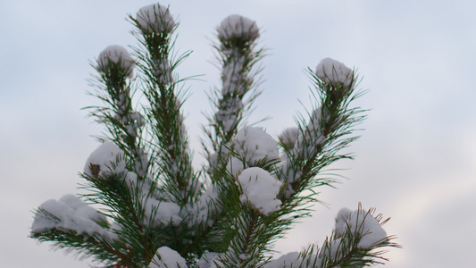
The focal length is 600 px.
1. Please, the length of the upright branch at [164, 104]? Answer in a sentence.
It's 31.2 centimetres long.
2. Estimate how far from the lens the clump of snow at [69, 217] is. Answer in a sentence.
The clump of snow at [69, 217] sits about 87.5 centimetres away.
